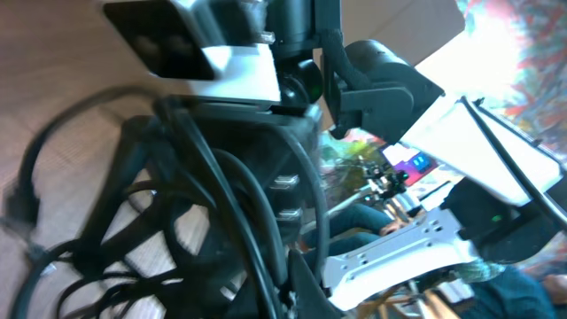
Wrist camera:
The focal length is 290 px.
Operator: Which one is closer up, pixel [304, 40] or pixel [34, 28]?
Robot: Pixel [304, 40]
Operator: Find the real distance, not the image one, between pixel [304, 40] and pixel [455, 131].
Robot: 16.1 cm
Operator: the depth at pixel [455, 131]?
Robot: 25.5 cm
